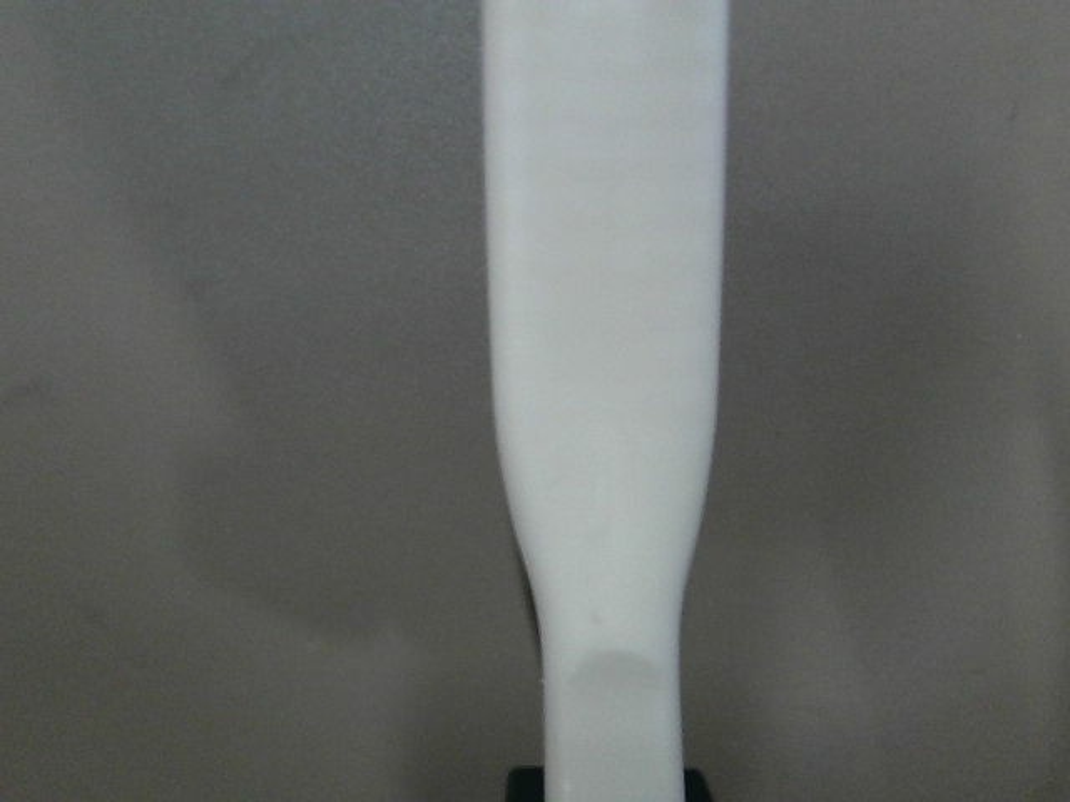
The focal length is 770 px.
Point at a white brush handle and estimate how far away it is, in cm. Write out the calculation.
Position in the image: (604, 91)
Edge pixels: (495, 401), (714, 401)
Size in the image = 714 - 495 = 219 px
True size ≈ 3.7 cm
Depth = focal length * true size / size in the image = 770 * 3.7 / 219 = 13.0 cm
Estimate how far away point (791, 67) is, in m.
0.180
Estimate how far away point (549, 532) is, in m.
0.126
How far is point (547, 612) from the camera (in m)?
0.129
